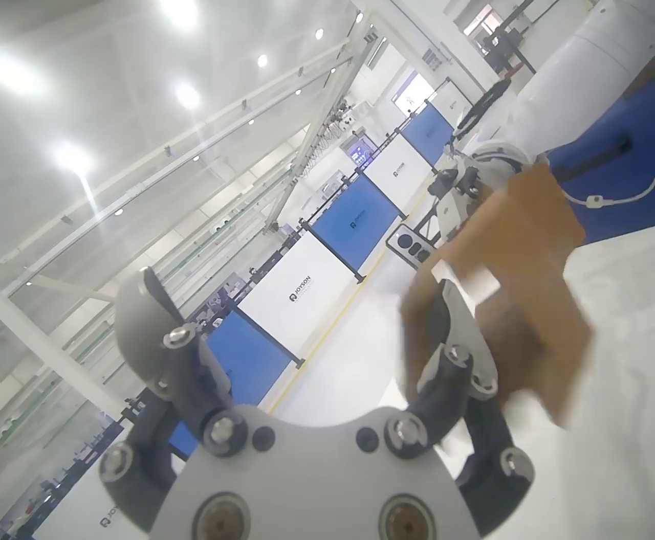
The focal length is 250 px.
1. The point at (x=182, y=79) vs the point at (x=341, y=430), which is nearer the lens?
Options: the point at (x=341, y=430) | the point at (x=182, y=79)
the point at (x=341, y=430)
2. What is the depth value of the point at (x=203, y=200)?
Options: 126 centimeters | 526 centimeters | 258 centimeters
526 centimeters
3. How far apart, point to point, are the point at (x=314, y=117) and the point at (x=436, y=492)?
Options: 78 centimeters | 716 centimeters | 163 centimeters | 342 centimeters
716 centimeters
